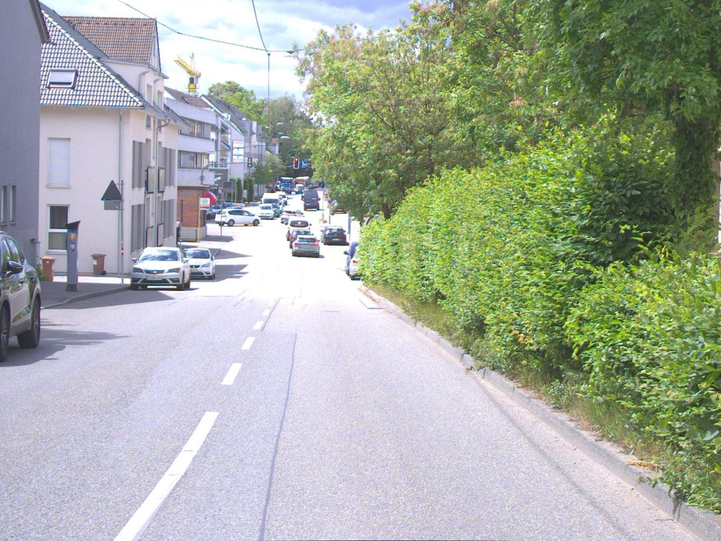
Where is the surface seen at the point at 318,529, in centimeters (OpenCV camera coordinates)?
(-23, 137, 827)

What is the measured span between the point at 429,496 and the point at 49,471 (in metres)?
2.54

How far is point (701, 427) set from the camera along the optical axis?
8.86 metres

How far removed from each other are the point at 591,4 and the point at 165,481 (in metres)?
5.05

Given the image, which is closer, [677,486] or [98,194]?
[677,486]

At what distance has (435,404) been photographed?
1490 cm

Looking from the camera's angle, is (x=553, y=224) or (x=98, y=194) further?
(x=98, y=194)

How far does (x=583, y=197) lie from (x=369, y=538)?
254 inches

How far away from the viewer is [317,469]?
10.3 meters

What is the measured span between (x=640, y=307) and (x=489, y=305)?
8813mm

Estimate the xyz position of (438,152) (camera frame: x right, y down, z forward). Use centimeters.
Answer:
(212, -321, 4206)

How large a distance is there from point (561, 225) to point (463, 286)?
881 cm

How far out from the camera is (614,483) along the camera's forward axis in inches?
401

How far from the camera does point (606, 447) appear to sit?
11.3 metres

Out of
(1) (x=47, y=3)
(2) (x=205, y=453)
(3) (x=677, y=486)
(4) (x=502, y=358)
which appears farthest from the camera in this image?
(1) (x=47, y=3)

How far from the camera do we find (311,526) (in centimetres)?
831

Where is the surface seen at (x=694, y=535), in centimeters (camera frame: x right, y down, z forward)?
(181, 143, 837)

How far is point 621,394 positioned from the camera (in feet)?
39.1

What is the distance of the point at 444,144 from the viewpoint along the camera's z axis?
43600mm

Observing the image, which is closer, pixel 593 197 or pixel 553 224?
pixel 593 197

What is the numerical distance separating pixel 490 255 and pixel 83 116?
2040 inches

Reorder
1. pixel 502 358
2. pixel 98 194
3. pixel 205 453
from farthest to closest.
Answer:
pixel 98 194 > pixel 502 358 > pixel 205 453

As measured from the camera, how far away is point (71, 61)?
69.4 metres
